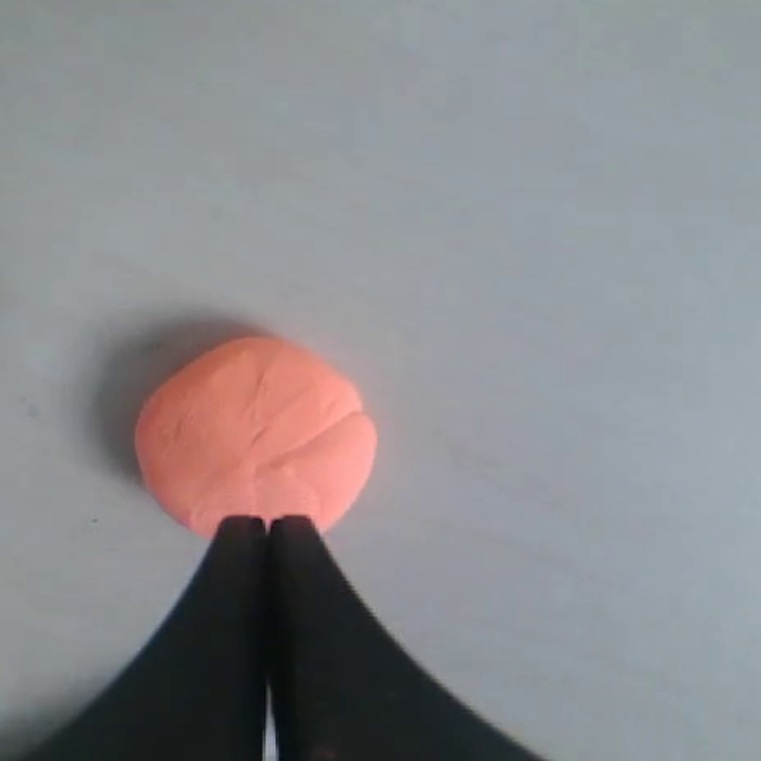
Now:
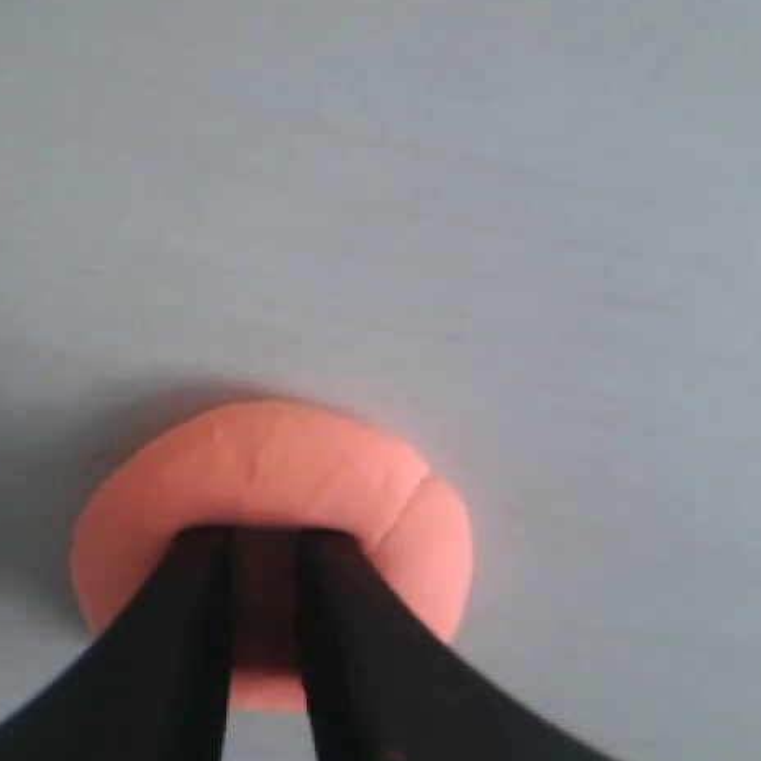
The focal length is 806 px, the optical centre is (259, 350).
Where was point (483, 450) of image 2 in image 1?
[393, 388]
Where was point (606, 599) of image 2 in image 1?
[455, 504]
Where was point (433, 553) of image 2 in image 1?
[351, 440]
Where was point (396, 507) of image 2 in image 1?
[333, 406]
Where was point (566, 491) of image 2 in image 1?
[441, 425]
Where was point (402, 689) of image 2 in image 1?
on the gripper
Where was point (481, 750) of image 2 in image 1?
on the gripper
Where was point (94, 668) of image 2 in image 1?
on the gripper
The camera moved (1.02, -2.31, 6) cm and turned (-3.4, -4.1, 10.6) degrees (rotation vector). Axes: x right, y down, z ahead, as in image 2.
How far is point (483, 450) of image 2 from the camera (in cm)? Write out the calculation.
In image 1: (393, 388)
Lens distortion: small
With the camera's turn undone = (393, 388) rotated by (3.4, 4.1, -10.6) degrees = (453, 310)
Shift in y = 310 − 450 = -140 px
Pixels from centre = 310 − 350 = -40 px
Depth = (focal length × move down − pixels from centre × move ahead) ÷ shift = (806 × (-2.31) − (-40) × 6) ÷ (-140) = (-1861.86 − (-240)) ÷ (-140) = -1621.86 ÷ (-140) = 11.6 cm
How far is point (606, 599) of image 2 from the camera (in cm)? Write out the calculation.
In image 1: (455, 504)
Lens distortion: small
With the camera's turn undone = (455, 504) rotated by (3.4, 4.1, -10.6) degrees = (536, 414)
Shift in y = 414 − 599 = -185 px
Pixels from centre = 414 − 350 = 64 px
Depth = (focal length × move down − pixels from centre × move ahead) ÷ shift = (806 × (-2.31) − 64 × 6) ÷ (-185) = (-1861.86 − 384) ÷ (-185) = -2245.86 ÷ (-185) = 12.1 cm
